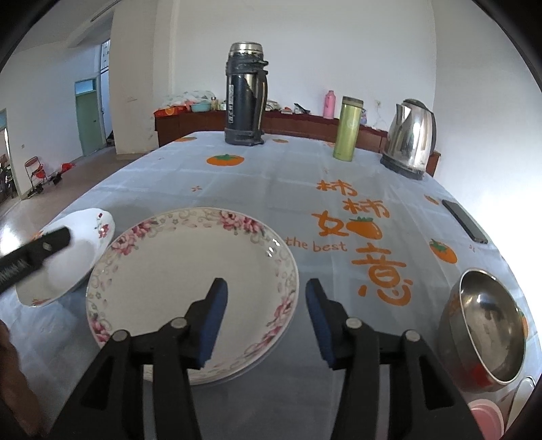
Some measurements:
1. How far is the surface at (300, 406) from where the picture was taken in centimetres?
9.9 cm
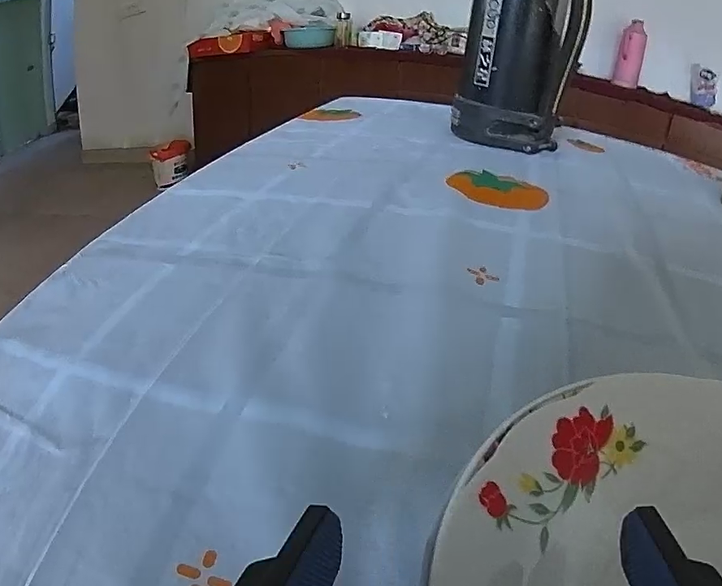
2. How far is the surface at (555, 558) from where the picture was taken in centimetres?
10.8 cm
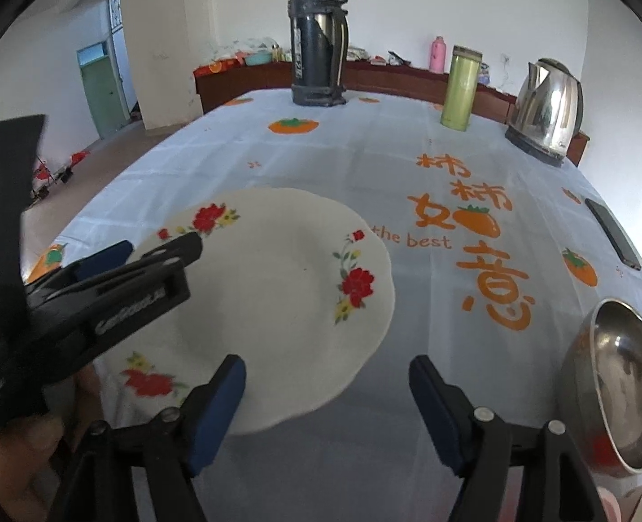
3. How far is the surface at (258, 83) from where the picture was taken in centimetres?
202.1 cm
